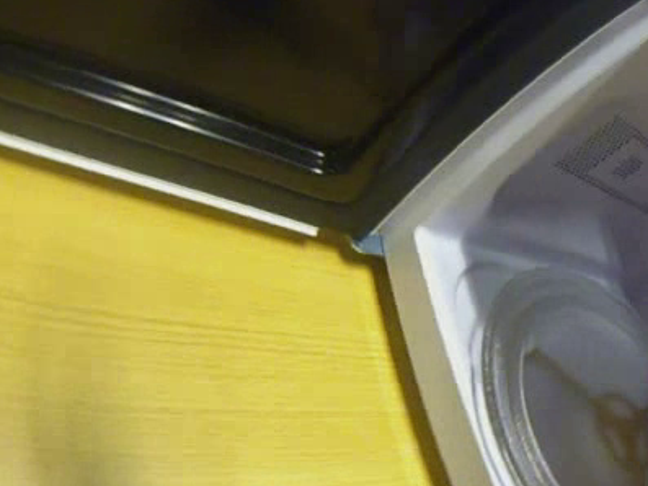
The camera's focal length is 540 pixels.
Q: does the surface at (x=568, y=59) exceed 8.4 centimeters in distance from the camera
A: yes
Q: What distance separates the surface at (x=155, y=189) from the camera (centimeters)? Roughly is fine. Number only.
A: 27
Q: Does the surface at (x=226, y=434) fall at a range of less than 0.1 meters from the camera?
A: no
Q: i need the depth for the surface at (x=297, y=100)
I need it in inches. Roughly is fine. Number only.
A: 9
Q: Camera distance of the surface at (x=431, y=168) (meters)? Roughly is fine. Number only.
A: 0.26
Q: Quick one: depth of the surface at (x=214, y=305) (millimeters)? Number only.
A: 250
